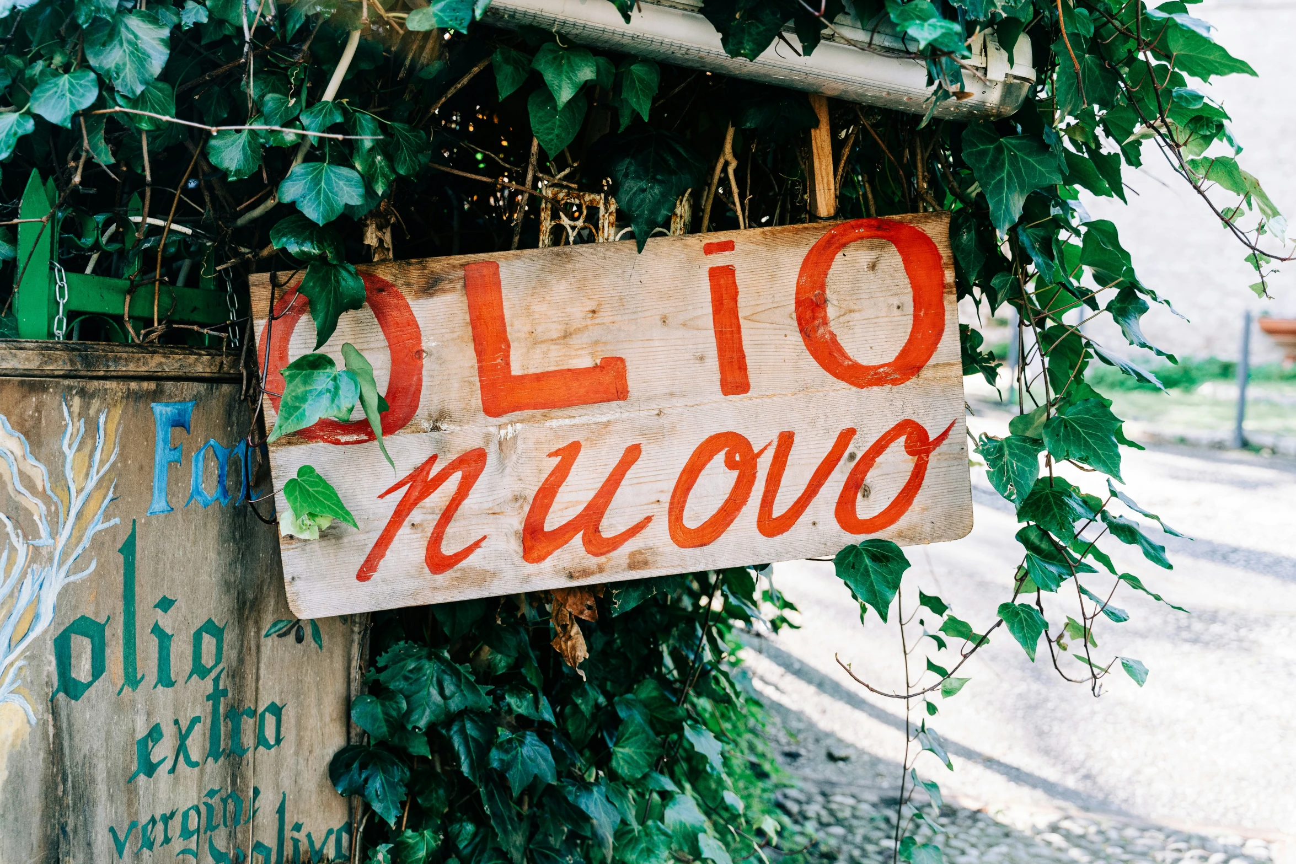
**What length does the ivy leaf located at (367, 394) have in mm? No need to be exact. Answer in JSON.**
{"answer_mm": 118}

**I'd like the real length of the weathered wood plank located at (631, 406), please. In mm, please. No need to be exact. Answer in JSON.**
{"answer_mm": 671}

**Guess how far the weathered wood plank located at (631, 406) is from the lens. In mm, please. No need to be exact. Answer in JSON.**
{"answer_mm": 1069}

